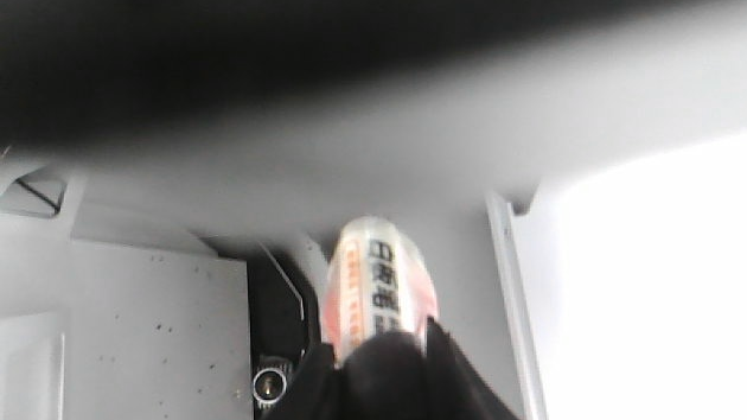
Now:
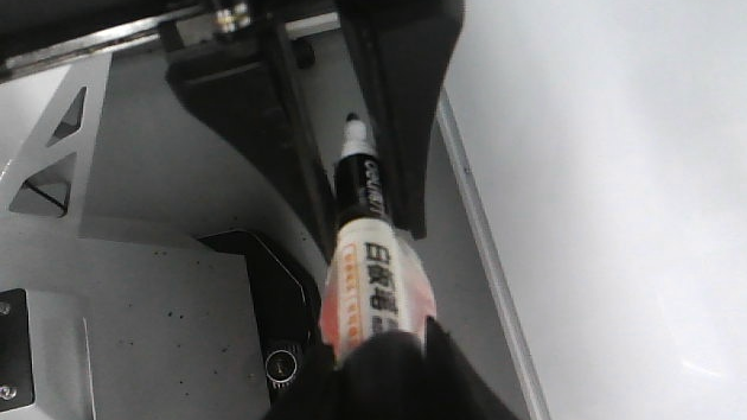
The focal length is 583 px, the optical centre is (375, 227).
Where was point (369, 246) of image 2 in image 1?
moved
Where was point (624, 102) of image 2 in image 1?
[722, 201]
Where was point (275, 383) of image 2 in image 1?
[261, 404]
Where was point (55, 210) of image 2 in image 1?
[46, 210]
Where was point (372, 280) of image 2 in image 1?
moved
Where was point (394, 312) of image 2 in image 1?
moved
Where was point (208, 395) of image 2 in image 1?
[188, 417]
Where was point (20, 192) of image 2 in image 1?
[9, 189]
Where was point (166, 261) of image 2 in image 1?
[162, 268]
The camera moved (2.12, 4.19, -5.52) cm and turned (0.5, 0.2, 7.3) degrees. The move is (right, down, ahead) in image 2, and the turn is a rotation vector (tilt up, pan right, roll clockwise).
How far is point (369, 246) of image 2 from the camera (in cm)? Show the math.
Match in image 1: it moved, so can't triangulate
Depth ≈ 14.4 cm
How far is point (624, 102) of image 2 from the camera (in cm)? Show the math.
Match in image 1: (722, 201)
Lens distortion: small
Corrected for the turn = (722, 201) rotated by (-0.5, -0.2, -7.3) degrees = (713, 163)
Disparity in x = 713 − 624 = 89 px
Pixels from centre = 713 − 375 = 338 px
Depth = (focal length × move right − pixels from centre × move ahead) ÷ disparity = (583 × 2.12 − 338 × (-5.52)) ÷ 89 = (1235.96 − (-1865.76)) ÷ 89 = 3101.72 ÷ 89 = 34.9 cm
